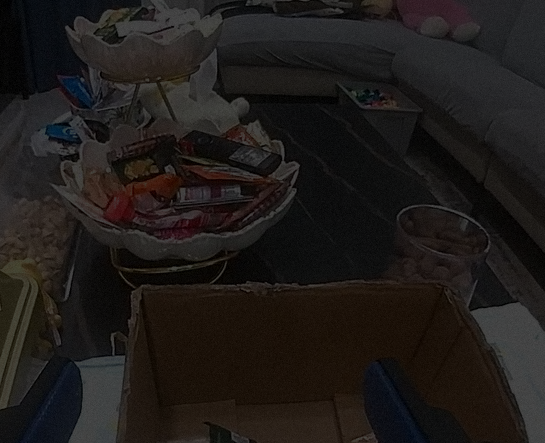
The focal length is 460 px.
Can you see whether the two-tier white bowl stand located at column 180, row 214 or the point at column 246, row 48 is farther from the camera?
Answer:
point at column 246, row 48
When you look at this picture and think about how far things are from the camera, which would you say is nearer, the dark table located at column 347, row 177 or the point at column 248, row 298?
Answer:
point at column 248, row 298
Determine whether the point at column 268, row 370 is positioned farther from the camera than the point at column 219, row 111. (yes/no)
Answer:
No
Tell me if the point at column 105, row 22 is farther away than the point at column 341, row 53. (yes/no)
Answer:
No
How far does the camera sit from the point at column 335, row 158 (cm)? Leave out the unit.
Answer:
85.1
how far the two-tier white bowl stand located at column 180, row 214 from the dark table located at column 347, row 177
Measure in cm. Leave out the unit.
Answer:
39.5
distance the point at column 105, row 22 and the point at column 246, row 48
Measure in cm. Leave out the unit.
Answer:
134.7
